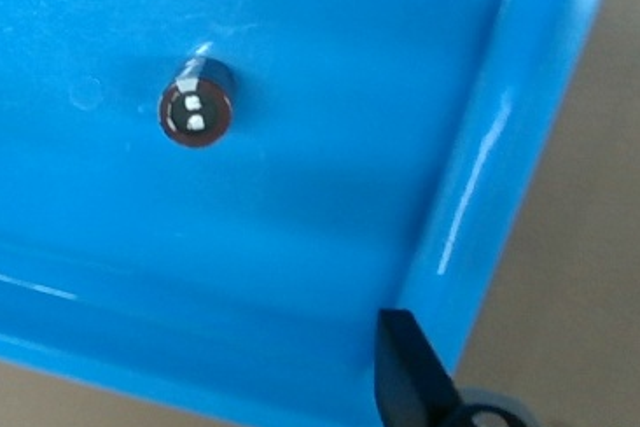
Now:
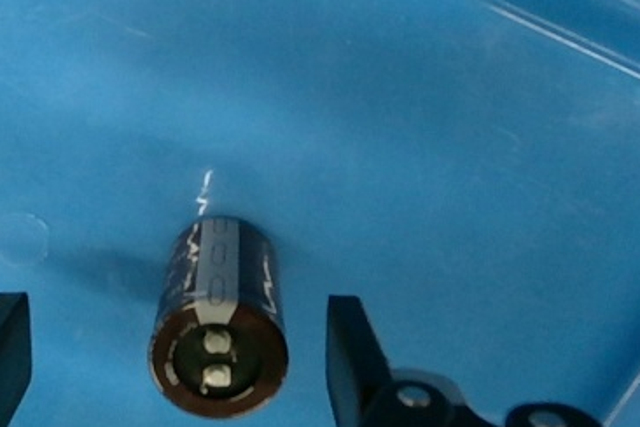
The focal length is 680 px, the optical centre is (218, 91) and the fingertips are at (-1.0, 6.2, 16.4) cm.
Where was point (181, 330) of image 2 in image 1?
[172, 98]
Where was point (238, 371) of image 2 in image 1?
[207, 119]
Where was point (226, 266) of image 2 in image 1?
[196, 68]
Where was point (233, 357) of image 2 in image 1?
[203, 111]
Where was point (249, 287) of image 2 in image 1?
[206, 73]
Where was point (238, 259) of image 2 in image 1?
[203, 65]
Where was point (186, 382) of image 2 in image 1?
[180, 128]
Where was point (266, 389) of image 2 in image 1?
[222, 125]
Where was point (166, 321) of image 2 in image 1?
[164, 95]
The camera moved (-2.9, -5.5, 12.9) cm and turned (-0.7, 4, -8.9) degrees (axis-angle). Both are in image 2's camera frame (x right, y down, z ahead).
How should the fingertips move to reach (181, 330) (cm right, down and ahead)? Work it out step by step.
Match in image 1: (172, 98)
Lens distortion: small
Corrected for the turn = (172, 98) rotated by (0.7, -4, 8.9) degrees = (124, 79)
Shift in y = 79 − 330 = -251 px
Pixels from centre = 79 − 91 = -12 px
Depth = (focal length × move down − pixels from centre × move ahead) / shift = (680 × (-5.5) − (-12) × 12.9) / (-251) = (-3740 − (-154.8)) / (-251) = -3585.2 / (-251) = 14.3 cm
Right of the camera = (x − centre x) × depth / focal length = (181 − 218) × 14.3 / 680 = -0.8 cm
Down from the camera = (y − centre y) × depth / focal length = (330 − 91) × 14.3 / 680 = 5.0 cm
Offset = (right, down, depth) − fingertips = (-0.8, 5.0, 14.3) − (-1.0, 6.2, 16.4) = (0.2, -1.2, -2.1) cm
Between the fingers? maybe
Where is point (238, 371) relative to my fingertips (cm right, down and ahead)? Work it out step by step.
Match in image 1: (207, 119)
Lens distortion: small
Corrected for the turn = (207, 119) rotated by (0.7, -4, 8.9) degrees = (156, 105)
Shift in y = 105 − 371 = -266 px
Pixels from centre = 105 − 91 = 14 px
Depth = (focal length × move down − pixels from centre × move ahead) / shift = (680 × (-5.5) − 14 × 12.9) / (-266) = (-3740 − 180.6) / (-266) = -3920.6 / (-266) = 14.7 cm
Right of the camera = (x − centre x) × depth / focal length = (238 − 218) × 14.7 / 680 = 0.4 cm
Down from the camera = (y − centre y) × depth / focal length = (371 − 91) × 14.7 / 680 = 6.1 cm
Offset = (right, down, depth) − fingertips = (0.4, 6.1, 14.7) − (-1.0, 6.2, 16.4) = (1.4, -0.1, -1.7) cm
Between the fingers? yes
